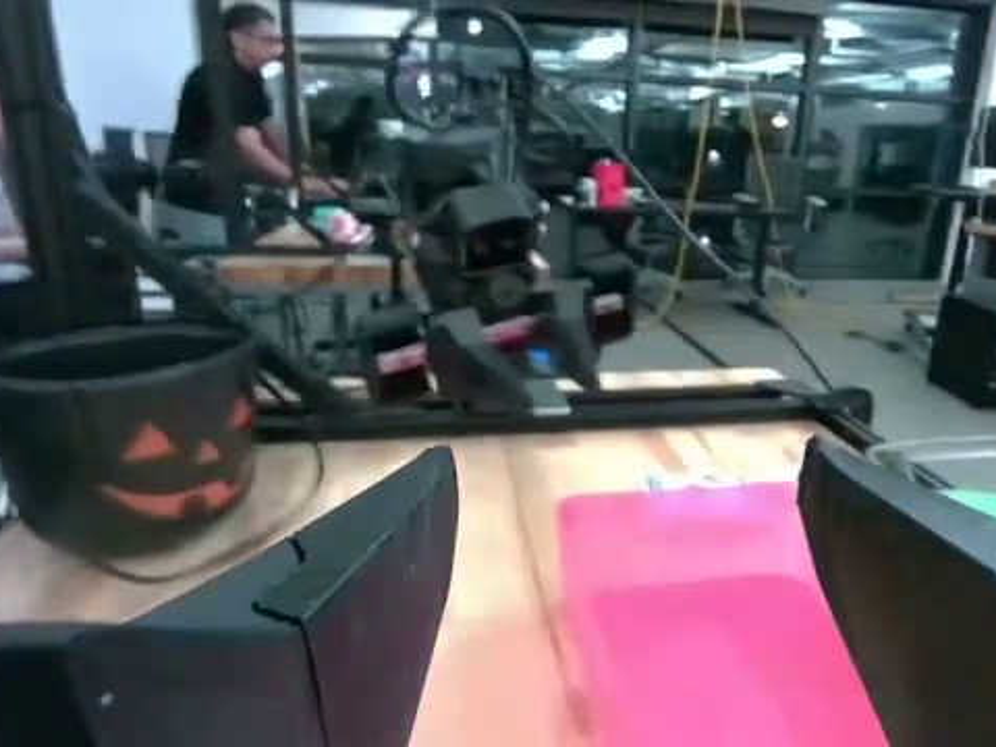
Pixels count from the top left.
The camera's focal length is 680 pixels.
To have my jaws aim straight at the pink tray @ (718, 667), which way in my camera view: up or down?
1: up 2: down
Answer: 2
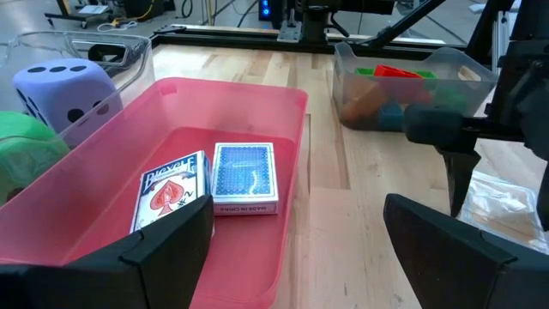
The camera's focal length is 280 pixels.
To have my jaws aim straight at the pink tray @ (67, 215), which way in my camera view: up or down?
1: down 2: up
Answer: 1
